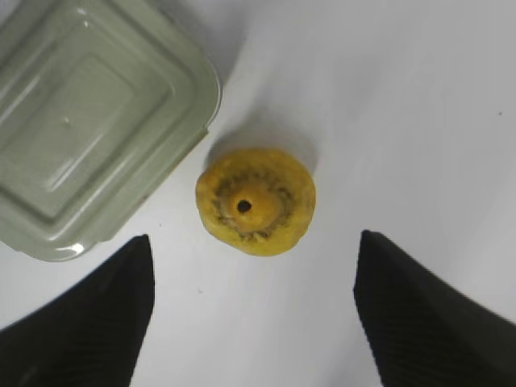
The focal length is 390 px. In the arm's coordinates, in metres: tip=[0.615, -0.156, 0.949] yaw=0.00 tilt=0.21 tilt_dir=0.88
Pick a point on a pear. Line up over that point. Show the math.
Pear: at (255, 201)
Spot straight below the gripper: (230, 183)
Offset right in the picture: about 0.011 m
Offset up in the picture: about -0.004 m
Picture right, in the arm's axes = (cos(yaw), sin(yaw)) = (cos(0.00), sin(0.00)) = (1.000, 0.000)
Picture up, in the arm's axes = (-sin(yaw), cos(yaw)) = (0.000, 1.000)
Move = offset right * picture right + offset up * picture up = 0.011 * (1.000, 0.000) + (-0.004) * (0.000, 1.000) = (0.011, -0.004) m
Goal = tip + move = (0.615, -0.156) + (0.011, -0.004) = (0.626, -0.160) m
Distance to move = sqrt(0.011^2 + (-0.004)^2) = 0.012 m
Already lined up (within 0.02 m)? 0.012 < 0.02, so yes
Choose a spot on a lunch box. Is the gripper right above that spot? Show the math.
Lunch box: at (89, 122)
Spot straight below the gripper: (230, 183)
Offset right in the picture: about -0.069 m
Offset up in the picture: about 0.031 m
Picture right, in the arm's axes = (cos(yaw), sin(yaw)) = (cos(0.00), sin(0.00)) = (1.000, 0.000)
Picture up, in the arm's axes = (-sin(yaw), cos(yaw)) = (0.000, 1.000)
Move = offset right * picture right + offset up * picture up = -0.069 * (1.000, 0.000) + 0.031 * (0.000, 1.000) = (-0.069, 0.031) m
Goal = tip + move = (0.615, -0.156) + (-0.069, 0.031) = (0.546, -0.125) m
Distance to move = sqrt((-0.069)^2 + 0.031^2) = 0.076 m
Lined up (within 0.02 m)? 0.076 >= 0.02, so no
